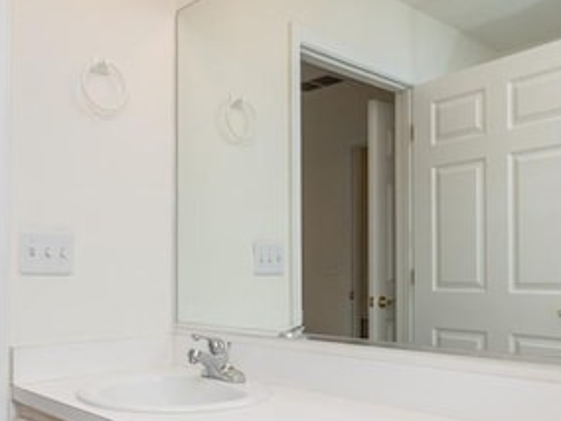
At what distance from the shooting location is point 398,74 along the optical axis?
162cm

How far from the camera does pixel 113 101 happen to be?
196 cm

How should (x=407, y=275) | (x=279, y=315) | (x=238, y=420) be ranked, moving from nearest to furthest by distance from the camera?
(x=238, y=420)
(x=407, y=275)
(x=279, y=315)

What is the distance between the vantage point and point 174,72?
2155 millimetres

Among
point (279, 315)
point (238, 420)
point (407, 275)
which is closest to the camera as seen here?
point (238, 420)

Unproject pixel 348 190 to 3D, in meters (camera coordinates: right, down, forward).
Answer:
(0.18, -0.05, 1.72)

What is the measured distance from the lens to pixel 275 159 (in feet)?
6.54

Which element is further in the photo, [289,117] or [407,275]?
[289,117]

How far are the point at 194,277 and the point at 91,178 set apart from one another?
48 cm

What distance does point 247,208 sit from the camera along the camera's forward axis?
2045 mm

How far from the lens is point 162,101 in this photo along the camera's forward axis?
2.11 meters

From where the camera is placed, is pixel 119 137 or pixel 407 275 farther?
pixel 119 137

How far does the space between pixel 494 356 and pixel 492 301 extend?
0.12m

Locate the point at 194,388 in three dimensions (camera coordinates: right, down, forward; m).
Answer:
(-0.25, 0.52, 1.74)

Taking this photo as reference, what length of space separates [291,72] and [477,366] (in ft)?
3.45

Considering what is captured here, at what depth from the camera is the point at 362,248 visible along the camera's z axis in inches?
65.3

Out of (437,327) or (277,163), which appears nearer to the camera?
(437,327)

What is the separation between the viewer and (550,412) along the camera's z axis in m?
1.21

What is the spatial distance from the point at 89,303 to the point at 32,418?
0.40 m

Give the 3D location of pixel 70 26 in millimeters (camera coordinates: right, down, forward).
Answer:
(-643, -555, 1857)

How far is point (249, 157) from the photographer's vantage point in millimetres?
2055

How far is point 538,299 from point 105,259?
1.23 m

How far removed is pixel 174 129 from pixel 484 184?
112 centimetres
